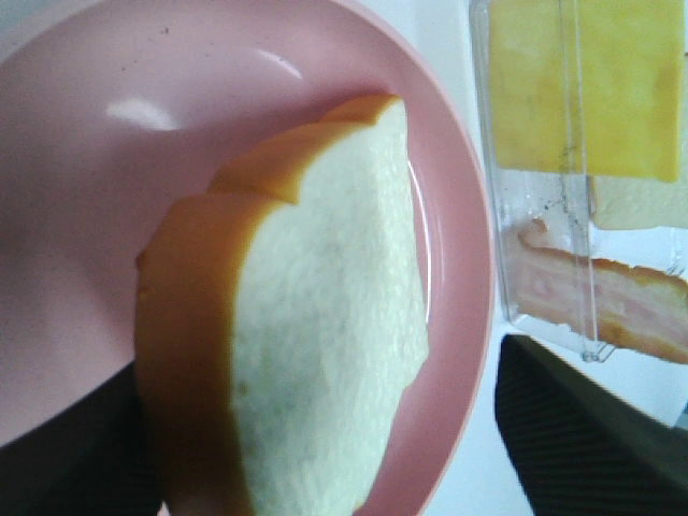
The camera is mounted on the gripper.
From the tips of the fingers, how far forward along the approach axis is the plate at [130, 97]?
approximately 47 millimetres
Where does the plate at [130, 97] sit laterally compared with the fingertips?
56 millimetres left
